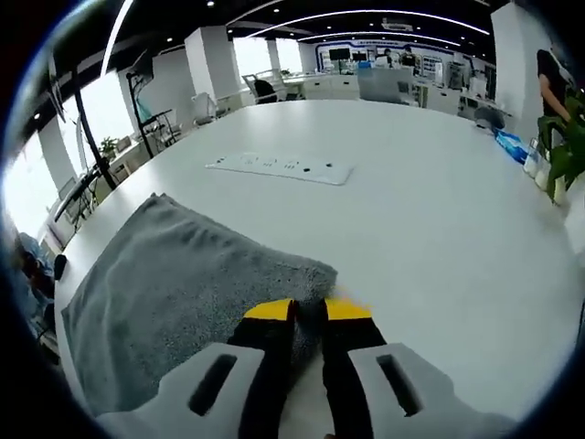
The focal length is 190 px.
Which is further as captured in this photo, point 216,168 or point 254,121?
point 254,121

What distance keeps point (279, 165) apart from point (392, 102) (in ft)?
6.643

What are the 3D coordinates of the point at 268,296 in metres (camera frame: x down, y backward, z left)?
(0.057, -0.121, 0.023)

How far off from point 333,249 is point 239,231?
4.04 inches

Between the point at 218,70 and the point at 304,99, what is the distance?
2420 mm

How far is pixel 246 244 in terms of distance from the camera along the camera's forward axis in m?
0.165

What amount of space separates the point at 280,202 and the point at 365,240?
0.363ft

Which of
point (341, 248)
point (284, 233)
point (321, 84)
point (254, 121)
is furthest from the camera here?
point (321, 84)

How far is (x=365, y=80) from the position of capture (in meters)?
1.616

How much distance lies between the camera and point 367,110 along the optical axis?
0.529m

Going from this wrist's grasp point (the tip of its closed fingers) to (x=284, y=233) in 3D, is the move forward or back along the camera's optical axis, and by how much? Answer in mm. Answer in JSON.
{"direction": "forward", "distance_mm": 63}

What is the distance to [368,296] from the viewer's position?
0.130 m

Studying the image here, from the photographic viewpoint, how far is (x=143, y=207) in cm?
25.8

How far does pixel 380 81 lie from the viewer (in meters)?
1.599

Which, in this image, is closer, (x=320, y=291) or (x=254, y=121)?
(x=320, y=291)

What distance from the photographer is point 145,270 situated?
159 mm

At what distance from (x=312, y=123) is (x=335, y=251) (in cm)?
39.7

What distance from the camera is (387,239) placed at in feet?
0.547

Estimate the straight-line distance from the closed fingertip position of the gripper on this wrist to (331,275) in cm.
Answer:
1.5

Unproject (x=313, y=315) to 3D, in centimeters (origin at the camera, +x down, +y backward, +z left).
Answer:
(6.2, -10.6, -0.7)

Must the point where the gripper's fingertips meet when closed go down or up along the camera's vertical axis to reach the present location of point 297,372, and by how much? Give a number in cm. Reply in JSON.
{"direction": "down", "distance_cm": 4.8}

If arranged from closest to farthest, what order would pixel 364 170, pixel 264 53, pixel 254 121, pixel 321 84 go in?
pixel 364 170, pixel 254 121, pixel 321 84, pixel 264 53

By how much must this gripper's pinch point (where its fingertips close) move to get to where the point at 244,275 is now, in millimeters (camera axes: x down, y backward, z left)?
(-7, -12, 56)

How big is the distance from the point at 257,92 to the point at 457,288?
2.513 meters

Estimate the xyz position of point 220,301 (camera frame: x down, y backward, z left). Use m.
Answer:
(0.068, -0.129, 0.063)

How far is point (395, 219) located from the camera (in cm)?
18.3

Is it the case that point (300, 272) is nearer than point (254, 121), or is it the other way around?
point (300, 272)
